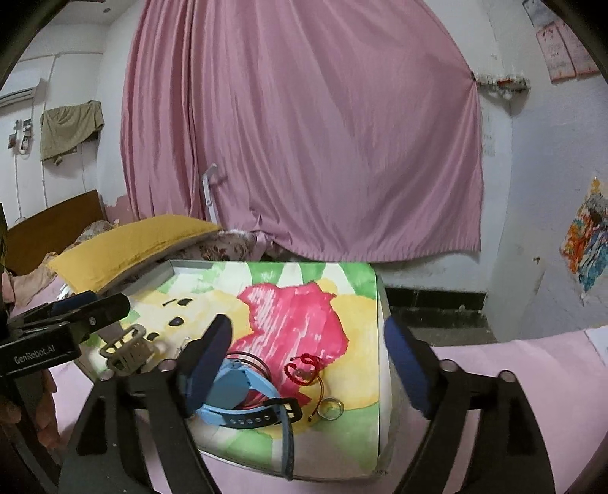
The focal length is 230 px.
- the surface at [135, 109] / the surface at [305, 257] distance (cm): 171.9
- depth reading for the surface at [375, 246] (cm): 122.4
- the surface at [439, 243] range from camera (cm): 109.7
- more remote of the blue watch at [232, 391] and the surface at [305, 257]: surface at [305, 257]
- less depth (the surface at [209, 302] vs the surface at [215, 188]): surface at [209, 302]
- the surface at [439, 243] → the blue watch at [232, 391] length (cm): 123.3
